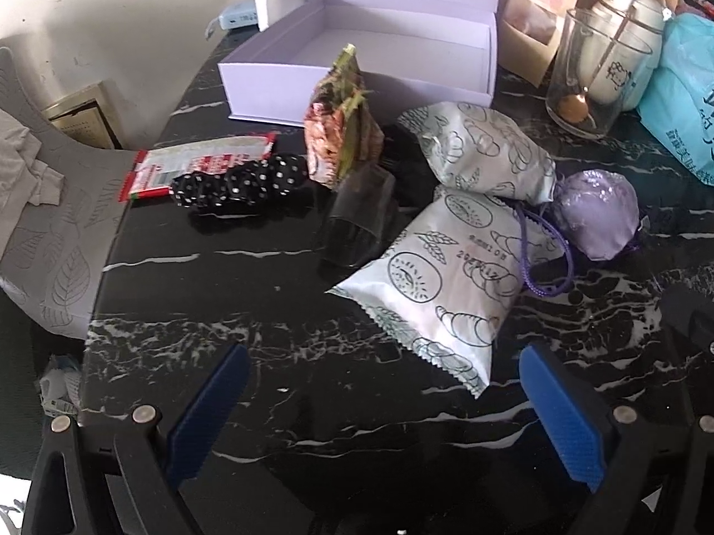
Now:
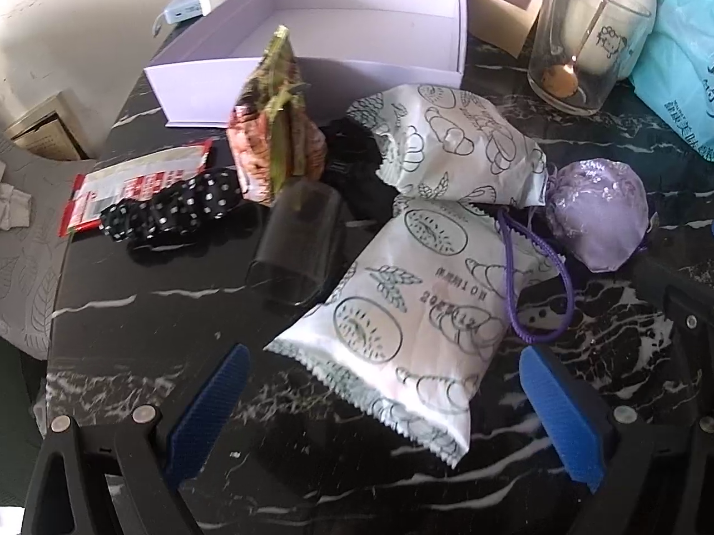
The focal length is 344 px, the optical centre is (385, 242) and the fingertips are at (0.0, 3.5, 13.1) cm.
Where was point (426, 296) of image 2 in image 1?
[461, 253]
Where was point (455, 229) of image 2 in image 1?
[483, 211]
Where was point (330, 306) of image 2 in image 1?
[384, 259]
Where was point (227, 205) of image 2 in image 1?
[294, 183]
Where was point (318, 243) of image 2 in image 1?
[379, 212]
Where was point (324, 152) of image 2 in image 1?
[381, 147]
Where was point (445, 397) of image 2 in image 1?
[473, 332]
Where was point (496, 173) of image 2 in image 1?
[515, 172]
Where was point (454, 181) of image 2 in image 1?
[483, 176]
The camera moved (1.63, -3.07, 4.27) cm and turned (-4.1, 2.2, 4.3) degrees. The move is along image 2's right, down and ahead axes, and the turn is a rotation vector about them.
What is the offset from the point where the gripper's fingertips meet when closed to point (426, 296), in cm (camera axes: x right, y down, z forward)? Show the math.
Same point in image 1: (461, 253)
Lens distortion: small
Without the rotation = (461, 253) rotated by (4.1, -2.2, -4.3) degrees = (447, 223)
Parallax in y = 223 - 296 = -73 px
Pixels from centre = 223 - 242 = -19 px
Depth = (focal length * move down - pixels from centre * move ahead) / parallax = (344 * (-3.07) - (-19) * 4.27) / (-73) = (-1056.08 - (-81.13)) / (-73) = -974.95 / (-73) = 13.4 cm
Right of the camera = (x - centre x) * depth / focal length = (426 - 385) * 13.4 / 344 = 1.6 cm
Down from the camera = (y - centre y) * depth / focal length = (296 - 242) * 13.4 / 344 = 2.1 cm
Offset = (right, down, depth) - fingertips = (1.6, 2.1, 13.4) - (0.0, 3.5, 13.1) = (1.6, -1.4, 0.3) cm
If I closed now, would that point be between the fingertips? maybe
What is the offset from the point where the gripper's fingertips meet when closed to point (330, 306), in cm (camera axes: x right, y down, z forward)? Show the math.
Same point in image 1: (384, 259)
Lens distortion: small
Without the rotation = (384, 259) rotated by (4.1, -2.2, -4.3) degrees = (371, 235)
Parallax in y = 235 - 306 = -71 px
Pixels from centre = 235 - 242 = -7 px
Depth = (focal length * move down - pixels from centre * move ahead) / parallax = (344 * (-3.07) - (-7) * 4.27) / (-71) = (-1056.08 - (-29.89)) / (-71) = -1026.19 / (-71) = 14.5 cm
Right of the camera = (x - centre x) * depth / focal length = (330 - 385) * 14.5 / 344 = -2.3 cm
Down from the camera = (y - centre y) * depth / focal length = (306 - 242) * 14.5 / 344 = 2.7 cm
Offset = (right, down, depth) - fingertips = (-2.3, 2.7, 14.5) - (0.0, 3.5, 13.1) = (-2.3, -0.8, 1.4) cm
If I closed now, would that point be between the fingertips? no
